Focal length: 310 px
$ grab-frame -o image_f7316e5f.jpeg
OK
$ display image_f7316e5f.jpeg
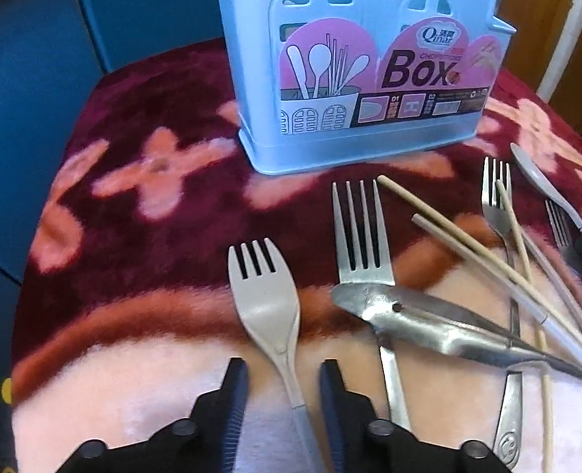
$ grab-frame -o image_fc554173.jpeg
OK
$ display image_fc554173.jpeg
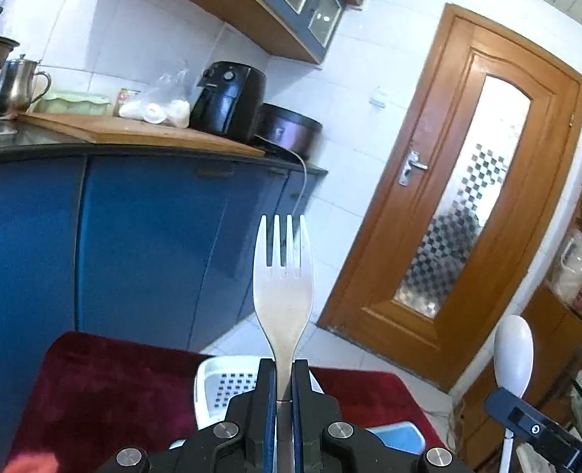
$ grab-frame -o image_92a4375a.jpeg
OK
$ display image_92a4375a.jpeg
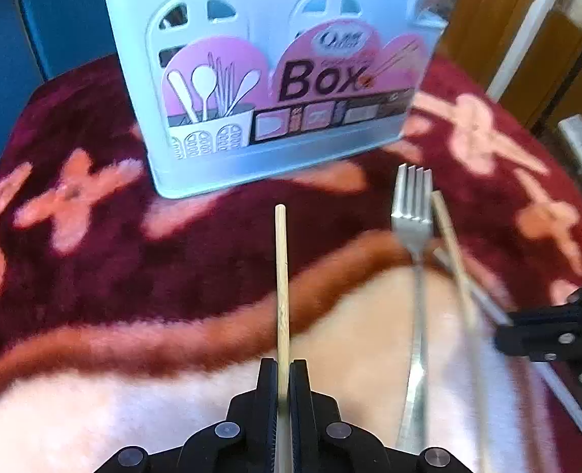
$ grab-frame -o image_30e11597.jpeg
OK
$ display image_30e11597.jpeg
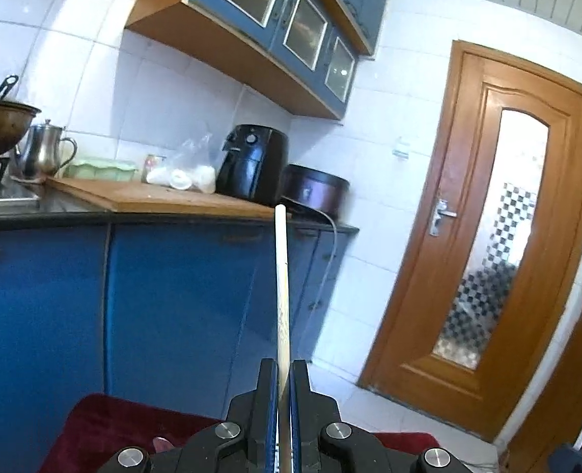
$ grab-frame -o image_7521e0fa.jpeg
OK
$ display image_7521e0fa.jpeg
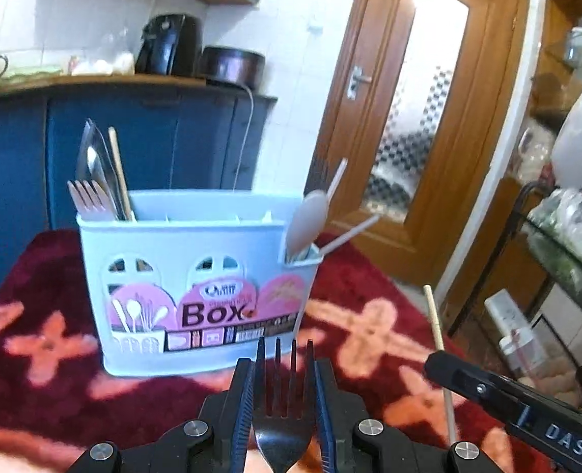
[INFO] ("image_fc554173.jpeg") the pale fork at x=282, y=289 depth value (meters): 0.125
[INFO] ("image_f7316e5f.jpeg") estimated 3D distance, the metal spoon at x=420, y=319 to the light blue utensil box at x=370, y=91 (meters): 0.125
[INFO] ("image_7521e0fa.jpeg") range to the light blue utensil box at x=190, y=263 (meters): 0.211
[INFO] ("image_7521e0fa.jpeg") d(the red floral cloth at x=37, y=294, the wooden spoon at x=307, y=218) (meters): 0.326
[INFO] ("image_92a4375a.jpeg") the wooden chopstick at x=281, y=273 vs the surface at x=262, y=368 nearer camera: surface at x=262, y=368
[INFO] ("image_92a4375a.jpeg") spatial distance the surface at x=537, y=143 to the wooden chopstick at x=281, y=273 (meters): 0.368
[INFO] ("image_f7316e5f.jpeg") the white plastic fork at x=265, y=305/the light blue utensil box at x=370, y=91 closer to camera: white plastic fork
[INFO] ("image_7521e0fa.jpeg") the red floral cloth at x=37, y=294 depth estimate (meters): 0.280
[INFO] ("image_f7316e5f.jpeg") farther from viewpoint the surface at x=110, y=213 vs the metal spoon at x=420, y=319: surface at x=110, y=213
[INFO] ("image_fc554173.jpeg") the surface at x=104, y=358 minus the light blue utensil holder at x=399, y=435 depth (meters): 0.118
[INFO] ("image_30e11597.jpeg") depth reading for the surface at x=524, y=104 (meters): 1.202
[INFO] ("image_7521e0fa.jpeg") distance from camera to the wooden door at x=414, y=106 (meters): 1.441
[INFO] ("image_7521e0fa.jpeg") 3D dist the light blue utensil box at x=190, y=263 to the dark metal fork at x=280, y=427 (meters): 0.146
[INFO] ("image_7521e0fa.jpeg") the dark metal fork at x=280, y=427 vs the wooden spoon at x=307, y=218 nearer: dark metal fork
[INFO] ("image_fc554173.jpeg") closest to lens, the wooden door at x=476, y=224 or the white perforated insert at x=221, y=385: white perforated insert
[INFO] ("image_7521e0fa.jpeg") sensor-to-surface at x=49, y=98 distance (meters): 0.451
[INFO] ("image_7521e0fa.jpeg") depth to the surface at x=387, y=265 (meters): 1.758
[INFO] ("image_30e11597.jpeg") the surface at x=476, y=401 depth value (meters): 1.277
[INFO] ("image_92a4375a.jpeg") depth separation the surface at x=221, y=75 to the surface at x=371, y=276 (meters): 0.025
